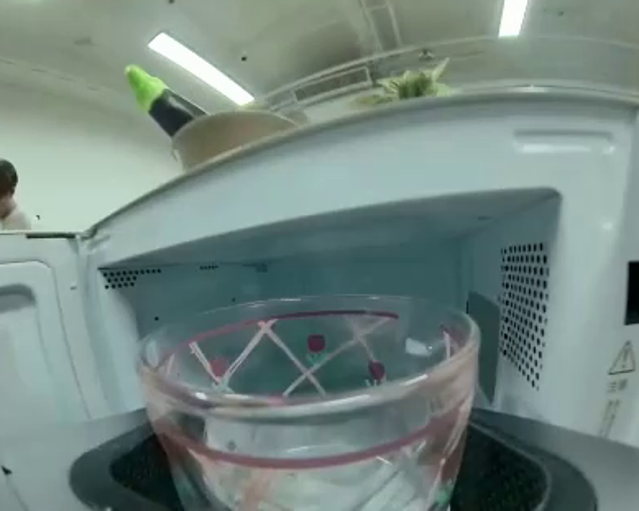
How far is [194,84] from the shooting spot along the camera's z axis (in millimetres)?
2672

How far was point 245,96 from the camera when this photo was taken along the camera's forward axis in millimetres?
2457

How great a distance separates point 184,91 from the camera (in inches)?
107.22

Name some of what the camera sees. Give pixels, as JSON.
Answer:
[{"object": "clear glass cup", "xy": [312, 449]}]

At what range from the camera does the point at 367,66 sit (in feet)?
7.909

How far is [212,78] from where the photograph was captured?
6.802 ft

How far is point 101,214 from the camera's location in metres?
2.287

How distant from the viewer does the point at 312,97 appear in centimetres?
276.1
